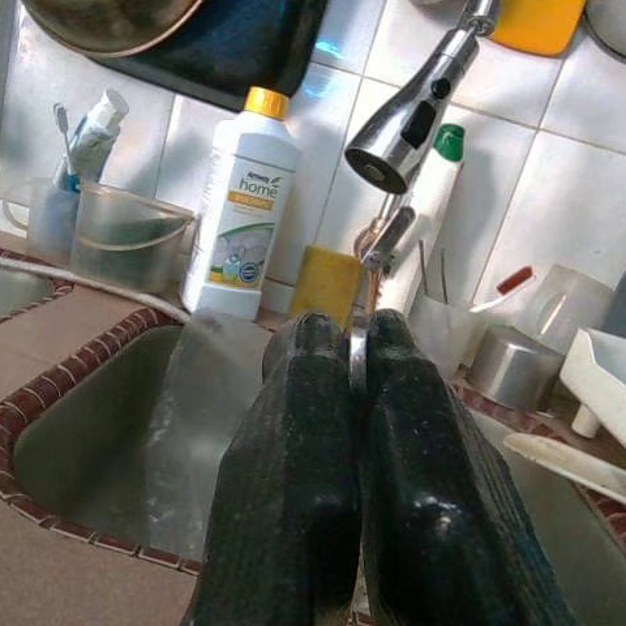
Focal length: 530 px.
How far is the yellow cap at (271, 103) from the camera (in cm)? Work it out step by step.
Real size ≈ 3.7 cm
Endpoints: (248, 97), (286, 108)
Size in pixels = √((286 − 248)² + (108 − 97)²) = 40 px
Depth = focal length × real size / size in pixels = 530 × 3.7 / 40 = 49.0 cm
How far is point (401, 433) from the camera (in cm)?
6.3
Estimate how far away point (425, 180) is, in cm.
51.0
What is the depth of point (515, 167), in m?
0.557
